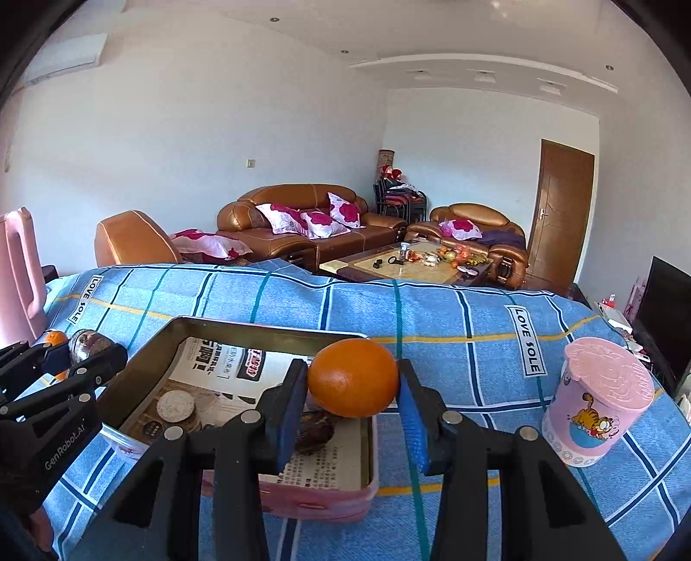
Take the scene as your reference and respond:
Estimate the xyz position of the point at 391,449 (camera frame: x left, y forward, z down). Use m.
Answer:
(-0.032, 0.174, 0.115)

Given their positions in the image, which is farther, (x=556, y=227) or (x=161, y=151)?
(x=556, y=227)

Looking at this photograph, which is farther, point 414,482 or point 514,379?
point 514,379

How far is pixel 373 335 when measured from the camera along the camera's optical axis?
0.27m

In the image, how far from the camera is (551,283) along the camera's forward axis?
10.374 feet

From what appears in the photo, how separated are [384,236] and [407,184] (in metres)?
1.28

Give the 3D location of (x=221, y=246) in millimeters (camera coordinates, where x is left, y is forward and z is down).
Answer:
(681, 1293, -271)

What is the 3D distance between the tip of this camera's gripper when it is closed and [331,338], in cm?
11.0

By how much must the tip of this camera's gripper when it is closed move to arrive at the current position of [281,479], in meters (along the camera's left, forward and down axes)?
(0.046, 0.013, 0.085)

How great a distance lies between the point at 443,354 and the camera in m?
0.25

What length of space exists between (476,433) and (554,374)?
254mm

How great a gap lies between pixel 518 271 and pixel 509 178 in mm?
1634

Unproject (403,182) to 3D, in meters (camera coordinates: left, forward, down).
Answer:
(-0.829, 3.688, -1.726)

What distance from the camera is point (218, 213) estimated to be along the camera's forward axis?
225.4cm

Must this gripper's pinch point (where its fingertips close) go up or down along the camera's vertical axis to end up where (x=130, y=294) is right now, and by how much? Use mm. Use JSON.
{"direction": "up", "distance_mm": 41}

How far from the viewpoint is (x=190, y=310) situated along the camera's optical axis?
0.28 m

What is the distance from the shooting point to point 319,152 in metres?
2.99

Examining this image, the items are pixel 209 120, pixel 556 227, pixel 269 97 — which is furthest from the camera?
pixel 556 227

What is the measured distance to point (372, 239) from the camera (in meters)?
2.76

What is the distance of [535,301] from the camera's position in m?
0.29

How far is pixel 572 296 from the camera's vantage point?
9.020 feet

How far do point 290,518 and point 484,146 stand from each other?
4.36 meters

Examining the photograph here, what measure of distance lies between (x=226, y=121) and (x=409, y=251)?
2096mm

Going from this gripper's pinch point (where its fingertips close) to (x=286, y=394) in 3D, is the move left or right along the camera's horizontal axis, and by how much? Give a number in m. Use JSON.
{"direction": "left", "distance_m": 0.024}

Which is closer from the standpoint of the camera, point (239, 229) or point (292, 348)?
point (292, 348)

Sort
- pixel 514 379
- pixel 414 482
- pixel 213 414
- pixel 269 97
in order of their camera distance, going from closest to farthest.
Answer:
1. pixel 414 482
2. pixel 213 414
3. pixel 514 379
4. pixel 269 97

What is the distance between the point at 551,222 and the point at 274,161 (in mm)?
3833
